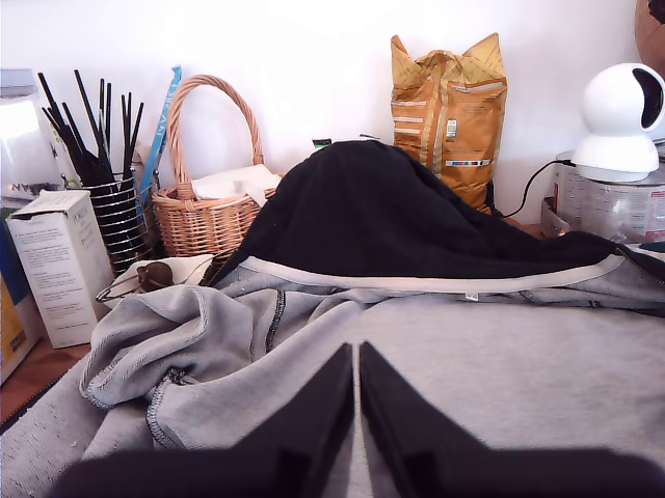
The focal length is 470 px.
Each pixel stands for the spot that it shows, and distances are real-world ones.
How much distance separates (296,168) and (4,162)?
0.338m

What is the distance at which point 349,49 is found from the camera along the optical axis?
0.685 meters

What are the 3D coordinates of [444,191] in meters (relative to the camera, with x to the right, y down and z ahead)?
(0.136, -0.071, 0.593)

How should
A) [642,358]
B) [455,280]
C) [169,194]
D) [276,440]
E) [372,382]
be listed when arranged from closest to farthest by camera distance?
[276,440]
[372,382]
[642,358]
[455,280]
[169,194]

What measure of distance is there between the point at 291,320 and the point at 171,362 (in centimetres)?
15.0

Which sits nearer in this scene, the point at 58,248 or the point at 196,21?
the point at 58,248

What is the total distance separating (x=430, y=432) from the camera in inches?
3.27

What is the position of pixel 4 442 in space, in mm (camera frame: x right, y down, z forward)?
(-212, 125, 301)

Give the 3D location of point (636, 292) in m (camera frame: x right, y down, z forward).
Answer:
(0.292, 0.044, 0.461)

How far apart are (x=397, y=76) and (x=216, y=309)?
1.383 feet

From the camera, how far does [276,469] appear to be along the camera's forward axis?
5.5 cm

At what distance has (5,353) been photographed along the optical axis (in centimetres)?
45.8

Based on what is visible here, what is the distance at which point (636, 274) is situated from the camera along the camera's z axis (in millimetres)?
464

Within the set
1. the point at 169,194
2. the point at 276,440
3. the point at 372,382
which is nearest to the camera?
the point at 276,440

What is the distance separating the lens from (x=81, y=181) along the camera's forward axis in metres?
0.567

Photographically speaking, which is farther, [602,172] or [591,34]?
[591,34]

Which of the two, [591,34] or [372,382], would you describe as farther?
[591,34]

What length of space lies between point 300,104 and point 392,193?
0.856ft

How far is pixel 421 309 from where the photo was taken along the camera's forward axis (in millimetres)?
516

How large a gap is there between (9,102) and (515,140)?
0.694 metres

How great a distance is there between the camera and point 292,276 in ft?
1.699

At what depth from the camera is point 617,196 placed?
0.518 m

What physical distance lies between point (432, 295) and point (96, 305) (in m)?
0.371
